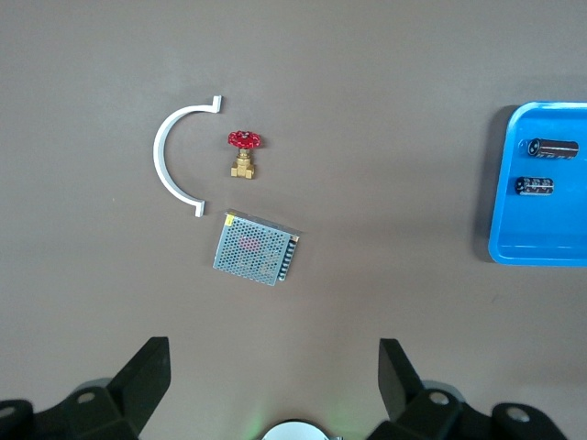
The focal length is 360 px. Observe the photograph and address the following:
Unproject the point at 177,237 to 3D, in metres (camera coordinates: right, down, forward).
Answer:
(-0.211, 0.025, 0.631)

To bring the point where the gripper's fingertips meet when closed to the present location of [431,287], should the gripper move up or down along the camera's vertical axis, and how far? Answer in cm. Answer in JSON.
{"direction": "down", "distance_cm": 5.3}

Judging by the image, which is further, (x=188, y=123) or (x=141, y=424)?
(x=188, y=123)

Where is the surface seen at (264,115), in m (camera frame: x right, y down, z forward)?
(-0.052, -0.175, 0.575)

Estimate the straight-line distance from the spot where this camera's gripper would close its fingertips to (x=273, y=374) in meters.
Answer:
0.582

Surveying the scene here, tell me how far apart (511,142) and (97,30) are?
66.5 centimetres

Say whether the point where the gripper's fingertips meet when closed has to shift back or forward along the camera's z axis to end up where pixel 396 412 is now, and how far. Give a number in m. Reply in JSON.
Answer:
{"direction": "back", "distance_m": 0.044}

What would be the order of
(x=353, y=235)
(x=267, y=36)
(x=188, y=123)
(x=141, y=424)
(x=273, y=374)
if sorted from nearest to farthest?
(x=141, y=424)
(x=267, y=36)
(x=188, y=123)
(x=353, y=235)
(x=273, y=374)

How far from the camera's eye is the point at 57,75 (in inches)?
22.33

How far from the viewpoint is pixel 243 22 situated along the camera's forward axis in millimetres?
541

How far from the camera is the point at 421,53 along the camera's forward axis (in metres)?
0.547

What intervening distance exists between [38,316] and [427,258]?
74.0 cm

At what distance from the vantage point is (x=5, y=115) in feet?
1.918

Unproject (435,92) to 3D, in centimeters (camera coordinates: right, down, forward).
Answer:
(22.0, -20.9, 56.0)

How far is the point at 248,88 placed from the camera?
0.565 meters

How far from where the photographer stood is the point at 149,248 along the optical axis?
2.091 feet

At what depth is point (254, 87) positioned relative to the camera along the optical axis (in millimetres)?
565

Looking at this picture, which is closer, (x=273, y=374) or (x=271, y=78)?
(x=271, y=78)

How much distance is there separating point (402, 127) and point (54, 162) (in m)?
0.588

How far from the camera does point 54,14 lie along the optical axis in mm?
545

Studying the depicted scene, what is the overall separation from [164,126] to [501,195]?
54.8 cm

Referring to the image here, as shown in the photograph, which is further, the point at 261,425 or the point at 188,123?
the point at 261,425

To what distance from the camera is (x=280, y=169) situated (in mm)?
596

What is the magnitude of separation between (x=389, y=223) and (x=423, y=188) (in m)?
0.081

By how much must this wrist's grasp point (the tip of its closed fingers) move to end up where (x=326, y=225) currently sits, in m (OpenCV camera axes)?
(0.063, -0.060, 0.455)

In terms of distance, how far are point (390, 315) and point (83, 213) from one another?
1.911ft

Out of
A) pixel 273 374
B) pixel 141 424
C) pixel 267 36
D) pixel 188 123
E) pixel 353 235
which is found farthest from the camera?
pixel 273 374
